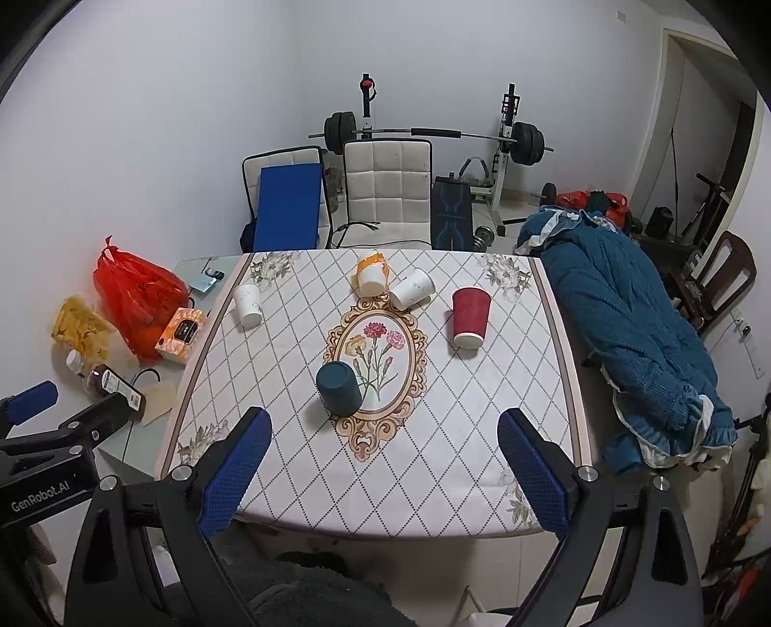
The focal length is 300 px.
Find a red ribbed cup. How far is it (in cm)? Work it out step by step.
Pixel: (470, 318)
Edges: (468, 351), (472, 287)
Span in pixels = sqrt((472 - 468)^2 + (351 - 287)^2) = 64 px
Real span ≈ 13.2 cm
Distance from the camera = focal length * real span / span in pixels = 300 * 13.2 / 64 = 61.9 cm
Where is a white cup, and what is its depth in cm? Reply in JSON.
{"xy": [412, 289], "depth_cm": 63.9}
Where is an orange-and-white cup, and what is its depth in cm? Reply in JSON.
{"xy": [372, 275], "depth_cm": 66.1}
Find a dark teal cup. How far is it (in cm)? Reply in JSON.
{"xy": [338, 388], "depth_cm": 45.6}
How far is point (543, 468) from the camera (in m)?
0.08
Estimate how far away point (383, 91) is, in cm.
166.2
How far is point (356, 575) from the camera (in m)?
0.83
